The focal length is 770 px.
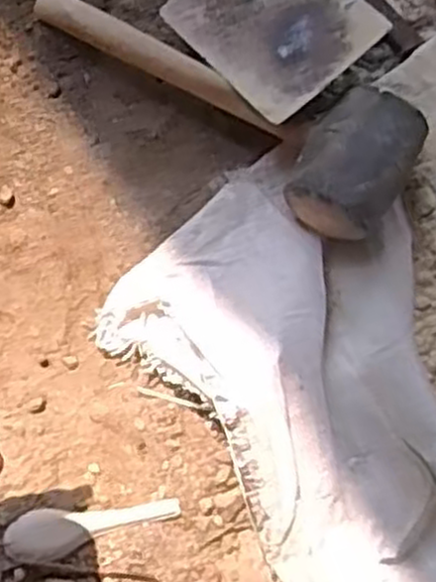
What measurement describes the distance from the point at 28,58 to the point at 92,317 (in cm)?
20.3

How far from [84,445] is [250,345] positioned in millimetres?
132

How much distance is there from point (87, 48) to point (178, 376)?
25.3cm

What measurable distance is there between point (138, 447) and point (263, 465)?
0.088 m

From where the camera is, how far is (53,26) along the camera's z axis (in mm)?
555

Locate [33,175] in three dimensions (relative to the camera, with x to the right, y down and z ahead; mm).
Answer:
(-136, -85, 550)

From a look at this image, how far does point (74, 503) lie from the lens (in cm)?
51.5

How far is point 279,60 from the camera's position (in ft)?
1.778

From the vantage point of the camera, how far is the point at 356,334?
21.79 inches

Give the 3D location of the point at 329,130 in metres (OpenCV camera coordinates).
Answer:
(0.074, -0.110, 0.531)

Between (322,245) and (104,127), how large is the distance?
18.2cm

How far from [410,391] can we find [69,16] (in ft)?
1.166

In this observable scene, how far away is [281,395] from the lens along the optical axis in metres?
0.489

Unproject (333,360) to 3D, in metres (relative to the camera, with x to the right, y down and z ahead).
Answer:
(0.076, 0.045, 0.553)

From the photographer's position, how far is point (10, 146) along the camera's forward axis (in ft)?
1.799

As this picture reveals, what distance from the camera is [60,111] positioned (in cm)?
56.1

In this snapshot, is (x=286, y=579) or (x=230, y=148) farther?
(x=230, y=148)

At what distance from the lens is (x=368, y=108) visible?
52.4cm

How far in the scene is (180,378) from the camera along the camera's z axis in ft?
1.704
